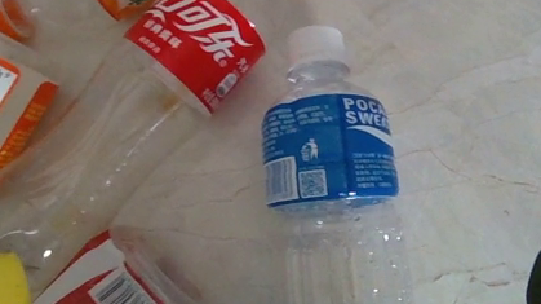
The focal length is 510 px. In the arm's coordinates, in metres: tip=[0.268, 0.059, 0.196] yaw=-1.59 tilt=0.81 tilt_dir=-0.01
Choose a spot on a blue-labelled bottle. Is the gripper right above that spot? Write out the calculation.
Blue-labelled bottle: at (331, 149)
Where the gripper would land: (279, 273)
Offset right in the image ≈ 0.023 m
Offset up in the image ≈ 0.051 m
Image right, in the arm's axes = (cos(yaw), sin(yaw)) = (cos(-1.59), sin(-1.59)) = (-0.019, -1.000)
Image up, in the arm's axes = (-sin(yaw), cos(yaw)) = (1.000, -0.019)
Move = offset right × image right + offset up × image up = 0.023 × (-0.019, -1.000) + 0.051 × (1.000, -0.019) = (0.051, -0.024) m
New position = tip + move = (0.268, 0.059) + (0.051, -0.024) = (0.319, 0.035) m
Distance to move = √(0.051² + (-0.024)²) = 0.056 m
Lined up (within 0.02 m)? 0.056 ≥ 0.02, so no
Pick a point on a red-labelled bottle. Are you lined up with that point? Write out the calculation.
Red-labelled bottle: at (193, 39)
Where the gripper would land: (279, 273)
Offset right in the image ≈ -0.040 m
Offset up in the image ≈ 0.106 m
Image right, in the arm's axes = (cos(yaw), sin(yaw)) = (cos(-1.59), sin(-1.59)) = (-0.019, -1.000)
Image up, in the arm's axes = (-sin(yaw), cos(yaw)) = (1.000, -0.019)
Move = offset right × image right + offset up × image up = -0.040 × (-0.019, -1.000) + 0.106 × (1.000, -0.019) = (0.107, 0.038) m
New position = tip + move = (0.268, 0.059) + (0.107, 0.038) = (0.375, 0.097) m
Distance to move = √(0.107² + 0.038²) = 0.114 m
Lined up (within 0.02 m)? 0.114 ≥ 0.02, so no
